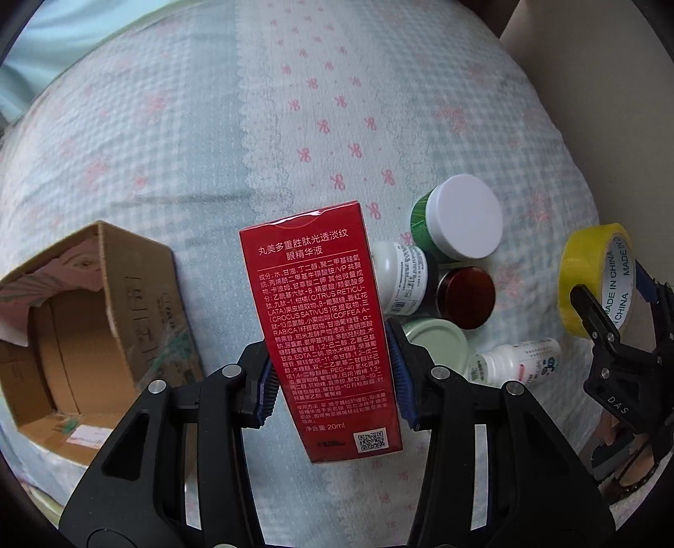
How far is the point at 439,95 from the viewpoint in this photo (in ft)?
0.83

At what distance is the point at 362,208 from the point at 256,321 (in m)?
0.13

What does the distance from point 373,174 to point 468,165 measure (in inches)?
4.40

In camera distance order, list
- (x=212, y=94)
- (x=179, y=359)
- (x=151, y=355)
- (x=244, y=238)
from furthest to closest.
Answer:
(x=212, y=94) > (x=179, y=359) > (x=151, y=355) > (x=244, y=238)

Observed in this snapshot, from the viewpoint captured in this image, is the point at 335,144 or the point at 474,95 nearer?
the point at 335,144

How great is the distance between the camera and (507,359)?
7.45 inches

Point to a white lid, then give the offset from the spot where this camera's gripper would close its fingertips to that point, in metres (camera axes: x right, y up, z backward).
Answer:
(459, 224), offset (0.093, 0.061, -0.050)

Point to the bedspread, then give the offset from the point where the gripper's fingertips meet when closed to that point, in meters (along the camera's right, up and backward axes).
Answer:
(295, 127), offset (-0.040, 0.161, -0.096)

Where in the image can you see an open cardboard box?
[89, 321]

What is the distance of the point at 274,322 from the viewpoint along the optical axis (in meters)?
0.08

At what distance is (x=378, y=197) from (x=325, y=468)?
0.26 m

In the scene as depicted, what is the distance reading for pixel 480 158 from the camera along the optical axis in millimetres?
247

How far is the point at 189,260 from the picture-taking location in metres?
0.20

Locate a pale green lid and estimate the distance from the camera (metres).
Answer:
(436,348), 0.183 metres

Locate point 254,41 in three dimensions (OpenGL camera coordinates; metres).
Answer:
(-0.108, 0.281, -0.236)

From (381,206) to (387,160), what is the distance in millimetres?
48

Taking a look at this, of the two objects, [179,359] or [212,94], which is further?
[212,94]

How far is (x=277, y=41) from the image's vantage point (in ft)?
0.79

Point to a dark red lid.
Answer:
(466,297)

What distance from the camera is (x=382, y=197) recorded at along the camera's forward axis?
22.9 centimetres

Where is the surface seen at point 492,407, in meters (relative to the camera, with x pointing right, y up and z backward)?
(0.049, -0.048, -0.062)

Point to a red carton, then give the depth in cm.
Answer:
(322, 321), 8.3 cm

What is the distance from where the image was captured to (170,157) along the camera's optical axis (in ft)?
0.68
